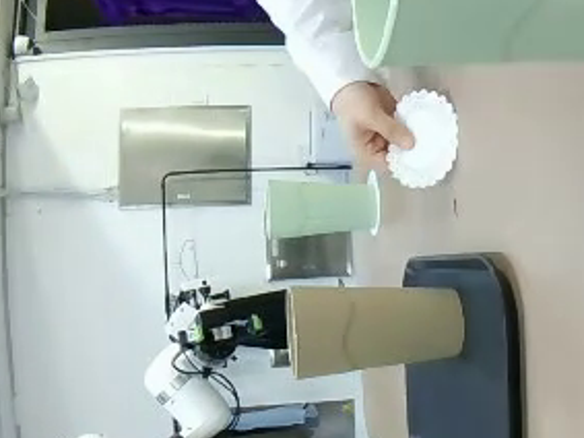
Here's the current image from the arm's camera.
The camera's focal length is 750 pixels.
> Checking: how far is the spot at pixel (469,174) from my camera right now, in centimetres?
About 64.5 cm.
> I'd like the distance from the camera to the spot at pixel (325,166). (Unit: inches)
About 181.7 in.
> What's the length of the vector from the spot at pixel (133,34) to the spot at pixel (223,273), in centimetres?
About 171.0 cm.
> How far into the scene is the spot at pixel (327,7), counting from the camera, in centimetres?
About 83.4 cm.
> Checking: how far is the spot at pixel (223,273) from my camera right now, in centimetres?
About 448.6 cm.
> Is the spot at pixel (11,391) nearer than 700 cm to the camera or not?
Yes.
